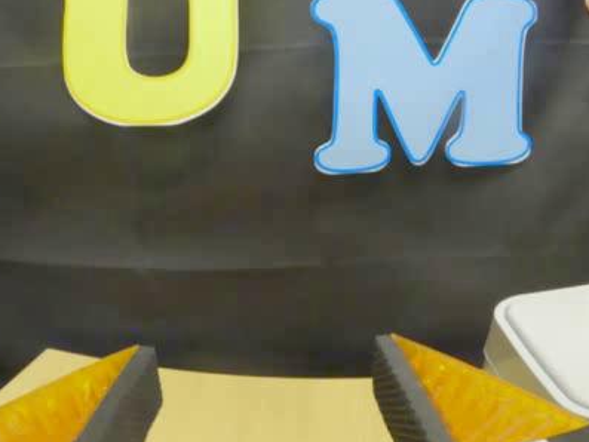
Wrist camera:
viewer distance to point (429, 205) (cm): 81.5
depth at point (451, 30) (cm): 74.3
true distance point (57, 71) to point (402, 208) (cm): 67.9
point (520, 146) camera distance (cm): 79.0
